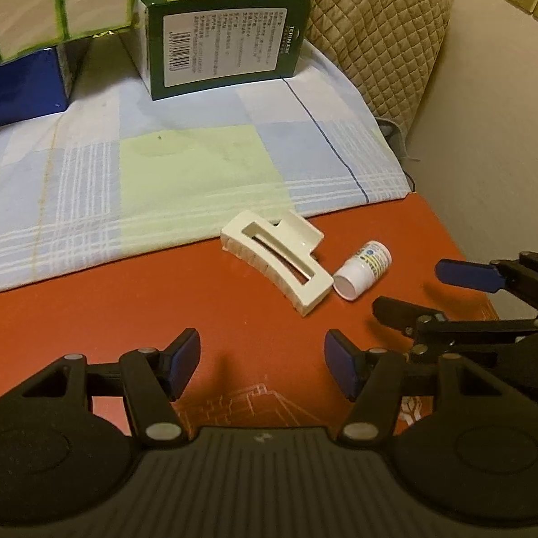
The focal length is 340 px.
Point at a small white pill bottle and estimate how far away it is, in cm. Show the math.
Position in the image: (363, 269)
Edge pixels: (350, 257), (374, 284)
Size in the image = √((374 − 350)² + (284 − 257)²) = 36 px
Actual size ≈ 2.8 cm
Depth = focal length × actual size ÷ size in the image = 340 × 2.8 ÷ 36 = 26.4 cm
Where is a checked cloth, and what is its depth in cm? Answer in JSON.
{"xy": [136, 183], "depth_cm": 28.3}
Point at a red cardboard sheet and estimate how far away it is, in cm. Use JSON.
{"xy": [91, 310], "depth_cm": 21.9}
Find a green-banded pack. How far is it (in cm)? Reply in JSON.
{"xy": [23, 25], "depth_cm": 21.8}
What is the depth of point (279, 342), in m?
0.23
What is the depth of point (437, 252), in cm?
29.8
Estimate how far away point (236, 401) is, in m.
0.20
